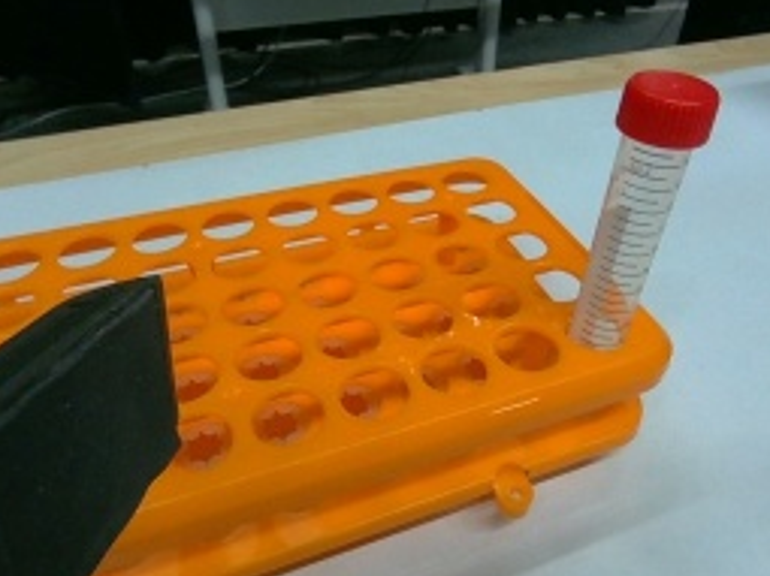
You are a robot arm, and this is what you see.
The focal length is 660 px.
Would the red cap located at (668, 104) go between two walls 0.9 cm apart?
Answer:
Nope.
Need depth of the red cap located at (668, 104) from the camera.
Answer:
Around 14.1 cm.
